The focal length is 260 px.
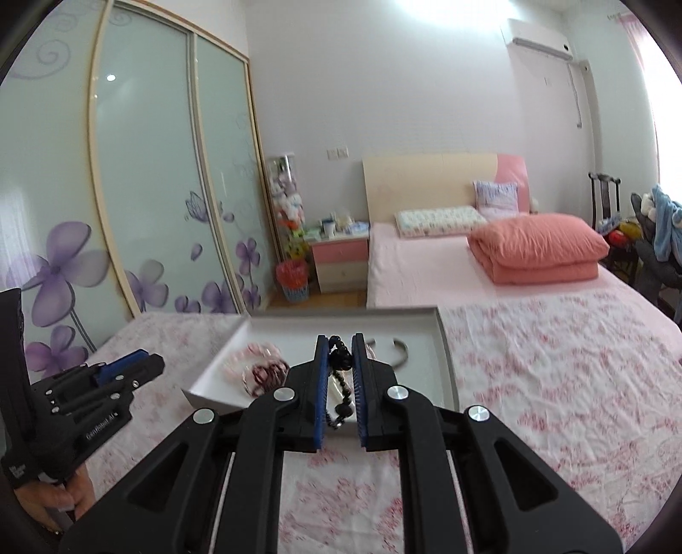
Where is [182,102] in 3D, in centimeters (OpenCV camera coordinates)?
(-93.7, -103.2, 109.0)

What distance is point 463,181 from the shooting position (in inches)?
75.07

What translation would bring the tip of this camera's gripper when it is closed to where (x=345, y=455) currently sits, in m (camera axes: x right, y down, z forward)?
(0.003, 0.138, 0.084)

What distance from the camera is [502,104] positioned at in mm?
1616

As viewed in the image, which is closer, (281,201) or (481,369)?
(481,369)

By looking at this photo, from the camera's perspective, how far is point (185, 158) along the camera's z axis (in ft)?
3.955

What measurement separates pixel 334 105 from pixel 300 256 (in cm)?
133.7

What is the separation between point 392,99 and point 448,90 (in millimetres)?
505

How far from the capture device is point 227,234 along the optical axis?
162.9cm

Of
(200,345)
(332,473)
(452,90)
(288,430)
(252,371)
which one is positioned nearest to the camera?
(288,430)

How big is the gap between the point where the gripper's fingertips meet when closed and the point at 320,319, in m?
0.297

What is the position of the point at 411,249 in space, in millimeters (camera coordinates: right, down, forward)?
(427, -164, 1549)

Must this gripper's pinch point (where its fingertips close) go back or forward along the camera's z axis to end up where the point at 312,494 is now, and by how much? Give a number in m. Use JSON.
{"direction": "forward", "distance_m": 0.045}

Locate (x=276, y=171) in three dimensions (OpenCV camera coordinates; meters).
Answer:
(-0.534, -0.875, 2.017)

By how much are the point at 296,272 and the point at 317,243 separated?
272 millimetres

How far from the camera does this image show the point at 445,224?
65.77 inches

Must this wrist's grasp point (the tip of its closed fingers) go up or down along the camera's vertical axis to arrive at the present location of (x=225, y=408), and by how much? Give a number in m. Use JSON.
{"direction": "down", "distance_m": 0.113}

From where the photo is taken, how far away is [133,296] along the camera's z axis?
32.43 inches

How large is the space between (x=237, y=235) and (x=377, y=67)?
70.51 inches

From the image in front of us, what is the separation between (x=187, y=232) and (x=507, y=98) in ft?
8.872

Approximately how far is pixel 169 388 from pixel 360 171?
2103 mm

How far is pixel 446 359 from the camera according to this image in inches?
11.39

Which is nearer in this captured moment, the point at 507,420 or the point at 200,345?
the point at 507,420

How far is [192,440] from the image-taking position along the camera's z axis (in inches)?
2.13

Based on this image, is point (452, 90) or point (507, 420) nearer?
point (507, 420)

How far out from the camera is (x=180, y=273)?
119.3cm

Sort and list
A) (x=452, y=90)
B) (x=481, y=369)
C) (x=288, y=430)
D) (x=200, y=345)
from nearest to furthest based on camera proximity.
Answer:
(x=288, y=430) → (x=481, y=369) → (x=200, y=345) → (x=452, y=90)
